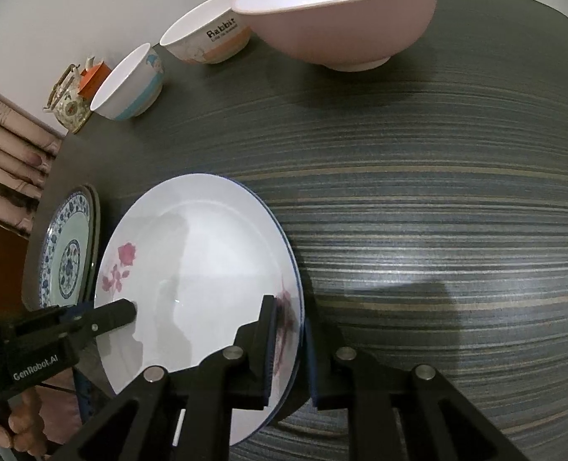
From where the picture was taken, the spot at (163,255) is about 16.7 cm away.
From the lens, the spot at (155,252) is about 16.9 cm away.
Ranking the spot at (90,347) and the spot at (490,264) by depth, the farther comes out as the spot at (90,347).
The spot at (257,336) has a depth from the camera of 8.9 cm.
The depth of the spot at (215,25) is 17.8 cm.
